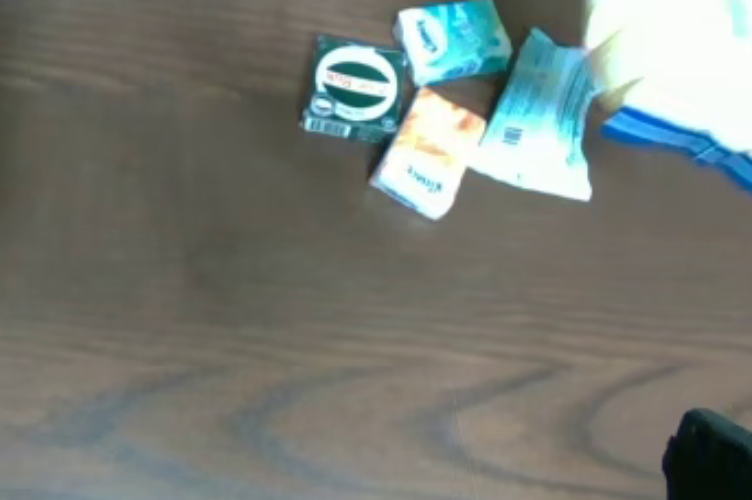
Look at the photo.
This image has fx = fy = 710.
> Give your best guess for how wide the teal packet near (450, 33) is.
74 millimetres
